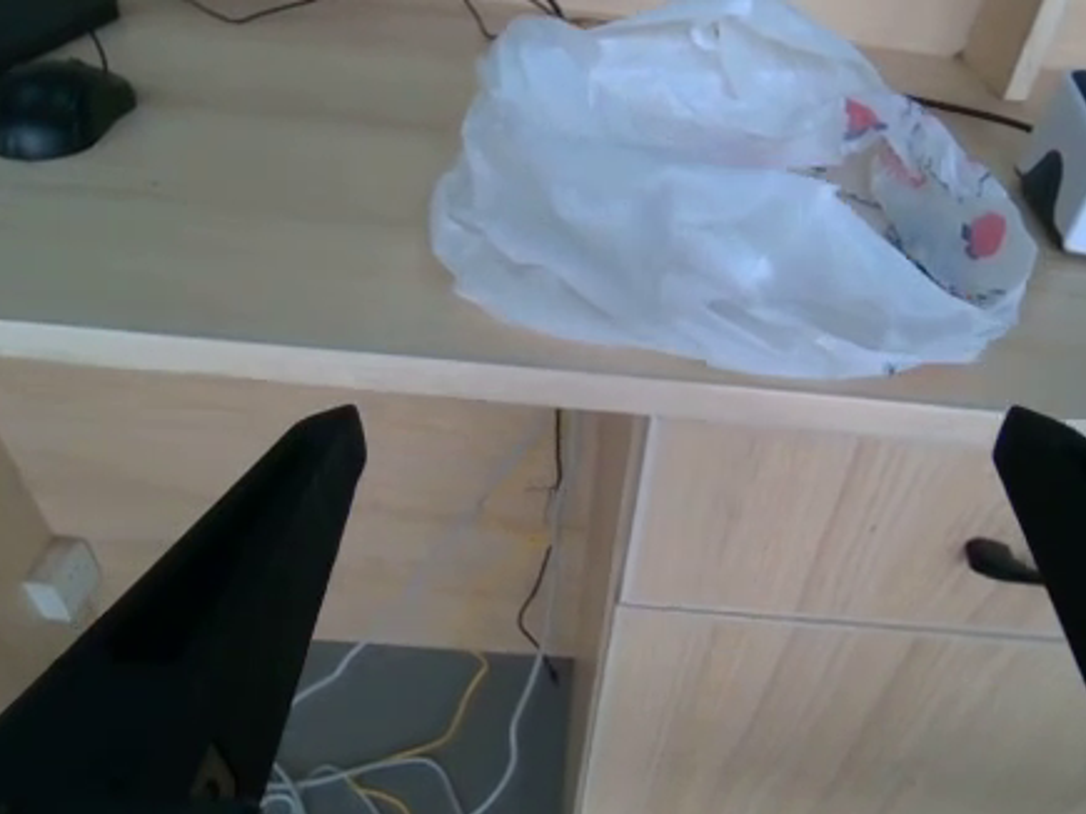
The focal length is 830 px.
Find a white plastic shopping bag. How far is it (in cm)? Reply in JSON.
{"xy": [677, 203], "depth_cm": 26.5}
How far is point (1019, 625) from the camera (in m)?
0.458
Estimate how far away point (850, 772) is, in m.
0.578
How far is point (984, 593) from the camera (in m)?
0.439
